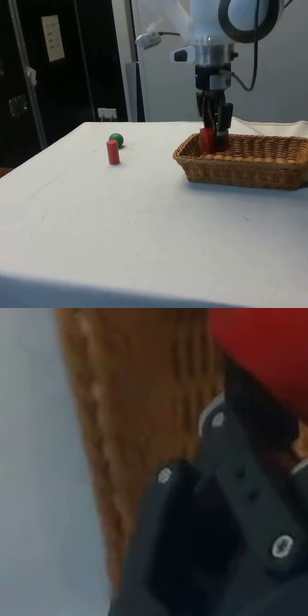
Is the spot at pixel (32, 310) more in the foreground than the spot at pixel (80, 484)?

yep

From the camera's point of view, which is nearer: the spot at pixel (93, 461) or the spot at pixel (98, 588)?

spot at pixel (93, 461)

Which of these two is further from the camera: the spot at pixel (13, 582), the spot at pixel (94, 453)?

spot at pixel (13, 582)

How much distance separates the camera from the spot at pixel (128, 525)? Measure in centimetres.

33.4

